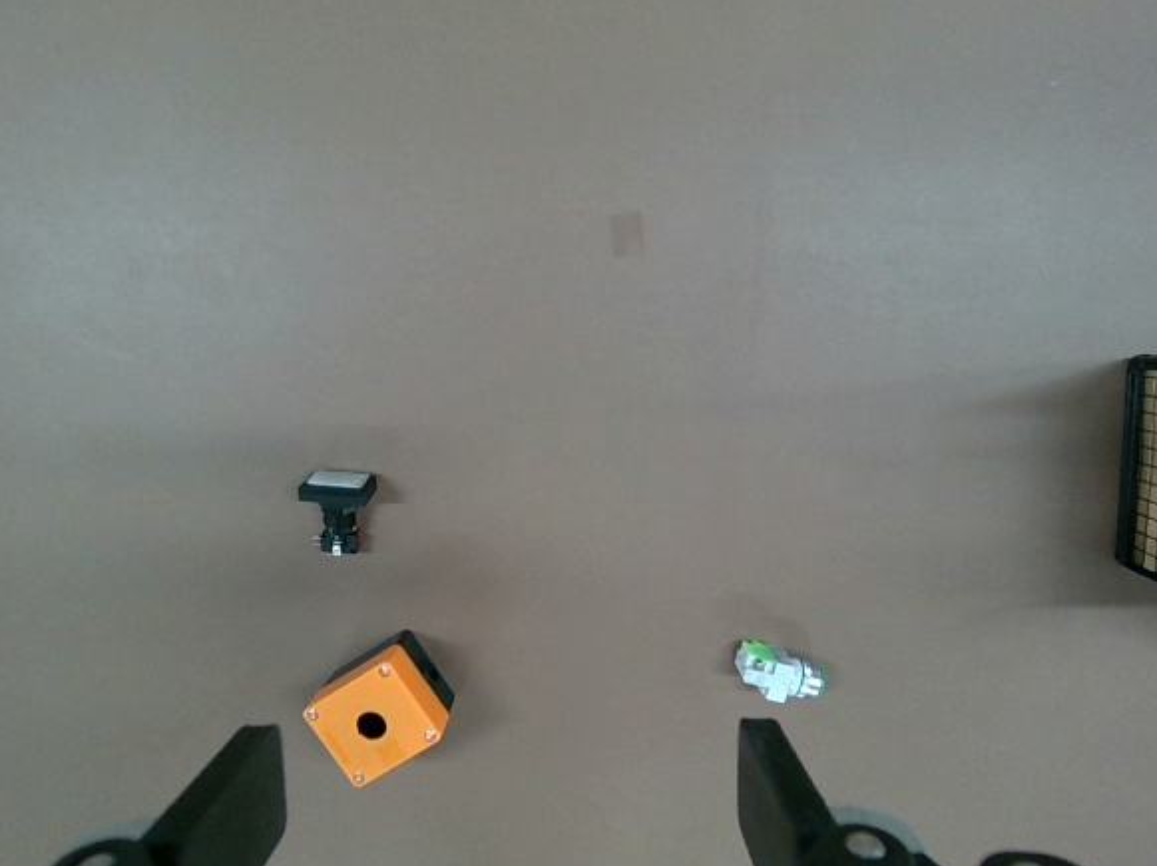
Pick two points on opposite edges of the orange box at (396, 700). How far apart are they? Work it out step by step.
True size ≈ 9.6 cm
Endpoints: (327, 748), (438, 671)
Apparent size = √((438 - 327)² + (748 - 671)²) = 135 px
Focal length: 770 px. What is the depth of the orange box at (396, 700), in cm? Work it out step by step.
Distance = focal length × true size / apparent size = 770 × 9.6 / 135 = 54.8 cm
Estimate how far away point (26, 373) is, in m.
0.585
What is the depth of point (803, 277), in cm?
55.3
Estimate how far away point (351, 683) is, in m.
0.551
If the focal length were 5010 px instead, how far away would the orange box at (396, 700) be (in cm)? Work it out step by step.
Distance = focal length × true size / apparent size = 5010 × 9.6 / 135 = 356.3 cm
